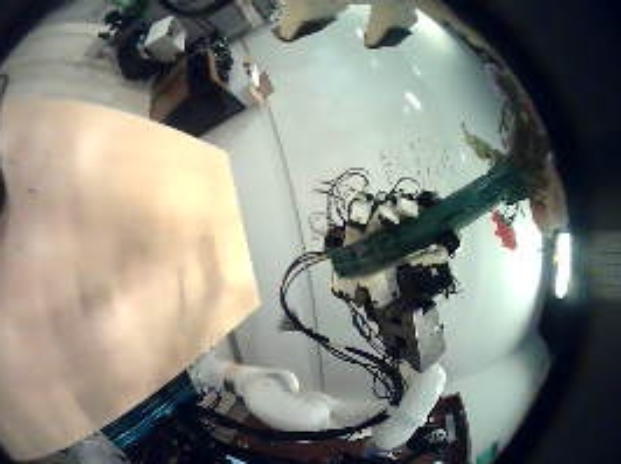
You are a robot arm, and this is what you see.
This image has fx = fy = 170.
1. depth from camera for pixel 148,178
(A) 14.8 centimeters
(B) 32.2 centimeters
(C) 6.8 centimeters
B
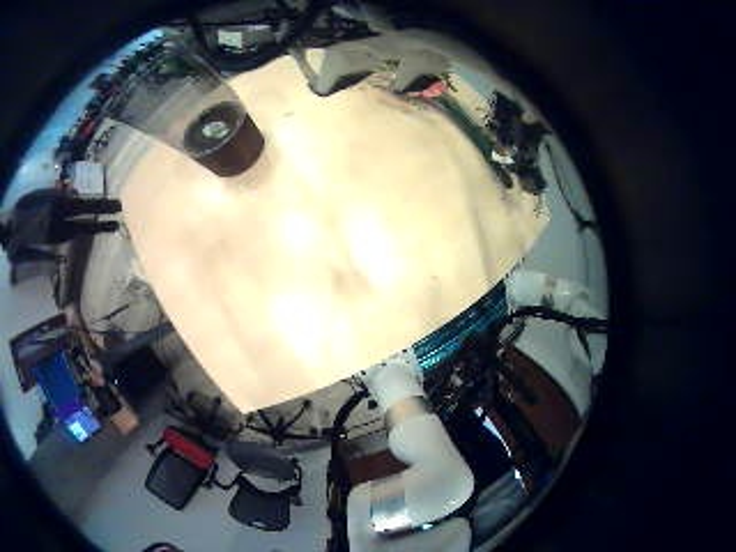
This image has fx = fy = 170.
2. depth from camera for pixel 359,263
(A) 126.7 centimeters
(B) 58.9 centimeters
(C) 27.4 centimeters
C
